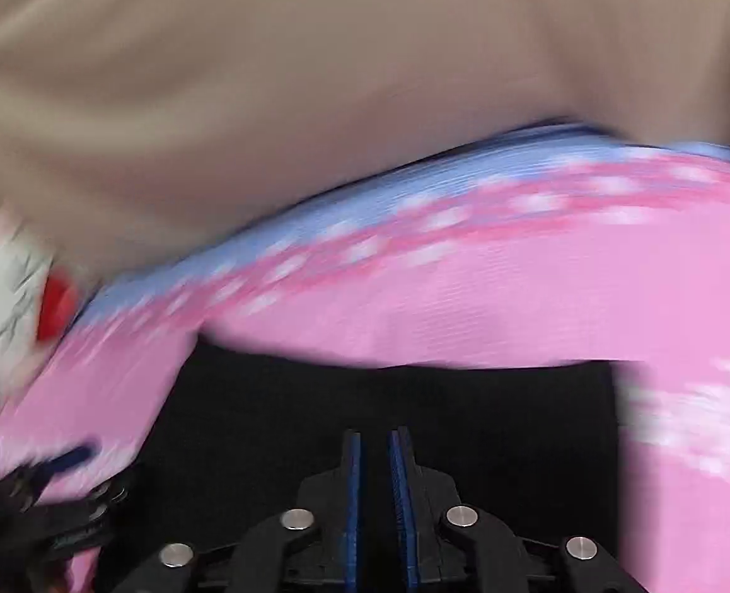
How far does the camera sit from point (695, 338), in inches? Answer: Estimated at 7.2 inches.
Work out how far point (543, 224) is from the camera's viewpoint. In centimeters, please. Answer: About 31.9 centimeters from the camera.
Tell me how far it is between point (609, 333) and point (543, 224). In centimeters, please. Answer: Straight line: 13.6 centimeters.
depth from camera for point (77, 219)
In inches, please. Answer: Roughly 19.1 inches from the viewpoint.
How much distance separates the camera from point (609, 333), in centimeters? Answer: 21.4 centimeters, roughly.
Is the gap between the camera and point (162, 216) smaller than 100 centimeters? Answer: yes
